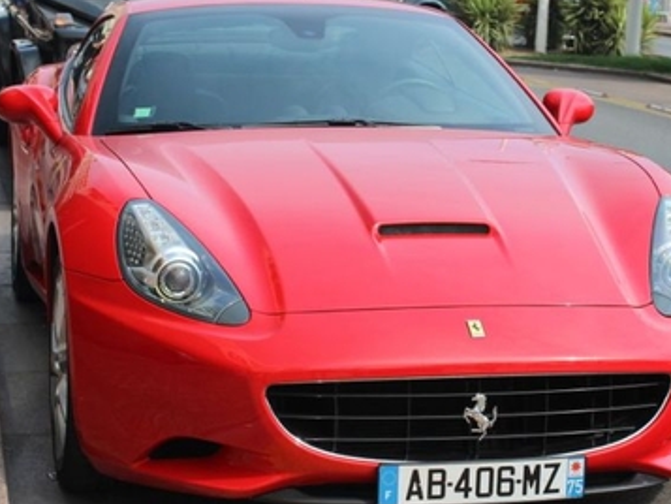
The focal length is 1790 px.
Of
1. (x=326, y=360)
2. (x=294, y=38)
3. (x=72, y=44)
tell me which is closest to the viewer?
(x=326, y=360)

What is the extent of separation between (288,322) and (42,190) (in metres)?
1.96

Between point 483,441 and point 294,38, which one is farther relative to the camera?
point 294,38

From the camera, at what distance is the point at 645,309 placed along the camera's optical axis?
15.5 feet

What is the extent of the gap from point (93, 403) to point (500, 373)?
43.0 inches

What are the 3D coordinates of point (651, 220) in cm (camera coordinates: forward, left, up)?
(508, -90, 9)

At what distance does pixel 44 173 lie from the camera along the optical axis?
6.25 metres

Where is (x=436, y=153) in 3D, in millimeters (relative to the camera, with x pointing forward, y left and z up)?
(5475, -312, 303)

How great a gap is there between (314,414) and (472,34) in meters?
2.65

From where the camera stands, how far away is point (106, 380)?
4669mm

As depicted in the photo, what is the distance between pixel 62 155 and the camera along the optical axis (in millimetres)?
5851

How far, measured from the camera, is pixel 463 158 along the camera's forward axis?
543cm

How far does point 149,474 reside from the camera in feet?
15.2

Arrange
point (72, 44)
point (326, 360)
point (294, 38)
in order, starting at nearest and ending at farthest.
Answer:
point (326, 360)
point (294, 38)
point (72, 44)

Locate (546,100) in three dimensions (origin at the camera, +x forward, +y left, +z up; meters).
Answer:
(6.51, -0.77, 0.55)

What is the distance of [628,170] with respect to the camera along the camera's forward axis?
18.1 feet

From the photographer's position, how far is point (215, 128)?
583 centimetres

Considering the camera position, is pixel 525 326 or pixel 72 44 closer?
pixel 525 326

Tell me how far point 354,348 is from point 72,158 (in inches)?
62.7

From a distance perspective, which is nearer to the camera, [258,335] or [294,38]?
[258,335]

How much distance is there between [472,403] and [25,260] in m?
3.15

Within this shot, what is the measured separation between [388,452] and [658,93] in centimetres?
1940

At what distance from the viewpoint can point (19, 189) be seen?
7409 mm
